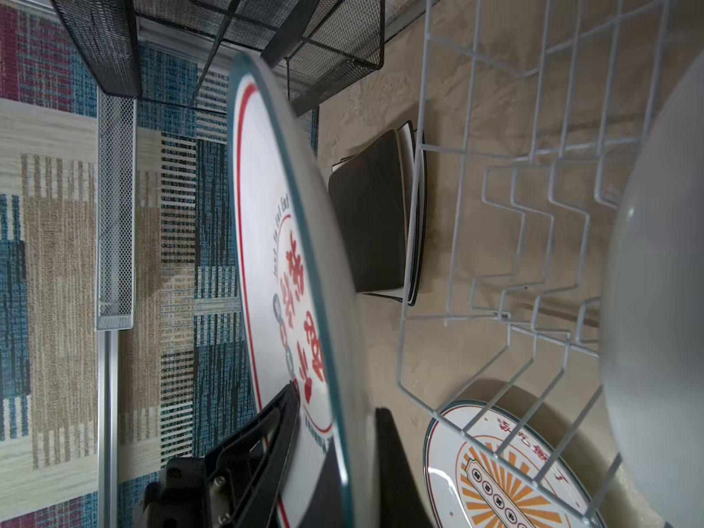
[INFO] sensor-to-point (65, 100) distance: 528mm
[INFO] measured depth of point (204, 497): 182mm
[INFO] point (413, 40) distance to camera: 415mm
[INFO] 3D distance between point (20, 80) and point (658, 229): 796mm
[INFO] point (202, 211) depth value: 653mm
[INFO] real distance point (554, 86) to point (413, 40): 234mm
